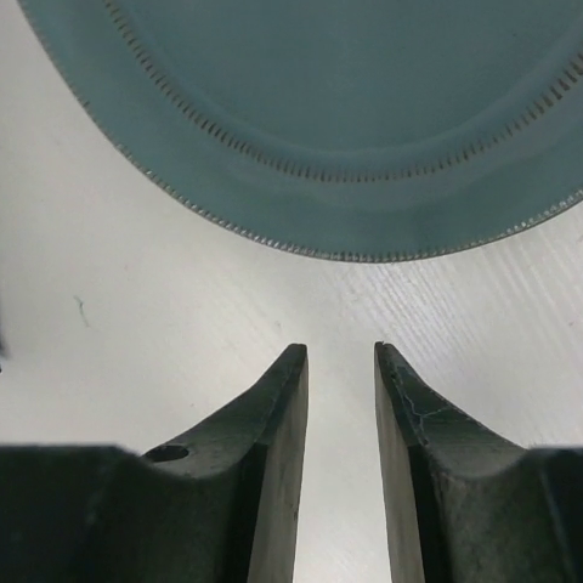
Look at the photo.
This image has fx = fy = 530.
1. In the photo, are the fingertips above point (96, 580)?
yes
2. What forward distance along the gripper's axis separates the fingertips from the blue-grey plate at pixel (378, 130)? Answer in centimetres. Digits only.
6.7
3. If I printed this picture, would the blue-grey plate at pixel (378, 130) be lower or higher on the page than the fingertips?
higher
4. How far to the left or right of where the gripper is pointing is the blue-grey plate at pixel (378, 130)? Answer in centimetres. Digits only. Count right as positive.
+1.2
